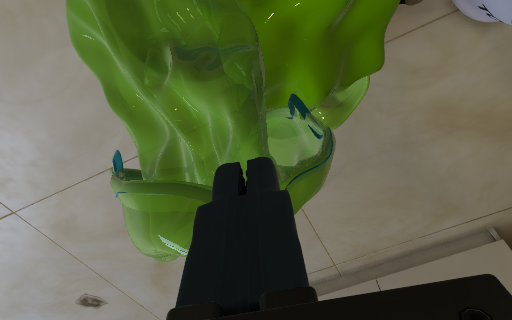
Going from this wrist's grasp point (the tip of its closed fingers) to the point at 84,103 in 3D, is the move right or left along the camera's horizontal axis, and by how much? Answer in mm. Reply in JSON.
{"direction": "left", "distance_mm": 430}

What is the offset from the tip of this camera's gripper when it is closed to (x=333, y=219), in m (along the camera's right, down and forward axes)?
(0.271, 0.194, 1.091)

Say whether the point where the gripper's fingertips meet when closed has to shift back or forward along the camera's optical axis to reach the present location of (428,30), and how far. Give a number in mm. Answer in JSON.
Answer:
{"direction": "forward", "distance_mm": 696}

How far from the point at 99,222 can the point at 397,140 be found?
969 millimetres

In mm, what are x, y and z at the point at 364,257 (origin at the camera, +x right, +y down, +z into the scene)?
(421, 378, 1392)

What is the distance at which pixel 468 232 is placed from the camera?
1.339 meters

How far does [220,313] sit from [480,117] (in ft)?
3.767

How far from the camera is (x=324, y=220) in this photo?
1244 millimetres

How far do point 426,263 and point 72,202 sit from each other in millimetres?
1236

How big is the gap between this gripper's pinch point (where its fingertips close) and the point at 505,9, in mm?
682

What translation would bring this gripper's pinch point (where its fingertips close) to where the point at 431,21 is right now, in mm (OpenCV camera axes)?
(412, -335, 684)

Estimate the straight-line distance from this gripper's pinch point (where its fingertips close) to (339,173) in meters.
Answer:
0.994

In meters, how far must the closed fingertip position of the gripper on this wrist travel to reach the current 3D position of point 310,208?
1.075

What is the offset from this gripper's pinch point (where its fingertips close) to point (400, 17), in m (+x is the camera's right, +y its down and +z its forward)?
(0.335, -0.340, 0.672)

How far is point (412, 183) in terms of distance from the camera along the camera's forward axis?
3.810 feet

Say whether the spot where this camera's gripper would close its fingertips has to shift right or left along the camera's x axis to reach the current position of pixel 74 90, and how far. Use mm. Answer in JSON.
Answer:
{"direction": "left", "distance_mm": 443}

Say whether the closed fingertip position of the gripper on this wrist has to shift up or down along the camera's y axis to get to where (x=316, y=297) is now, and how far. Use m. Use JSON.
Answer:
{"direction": "down", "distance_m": 0.017}

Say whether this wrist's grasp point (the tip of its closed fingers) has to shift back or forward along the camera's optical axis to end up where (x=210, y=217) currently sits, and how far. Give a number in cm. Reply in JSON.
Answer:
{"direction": "back", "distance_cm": 4.1}

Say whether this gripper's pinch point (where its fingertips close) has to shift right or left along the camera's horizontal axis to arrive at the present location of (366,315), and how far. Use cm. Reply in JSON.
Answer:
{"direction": "right", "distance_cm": 2.1}

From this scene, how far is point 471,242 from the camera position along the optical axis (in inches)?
52.36
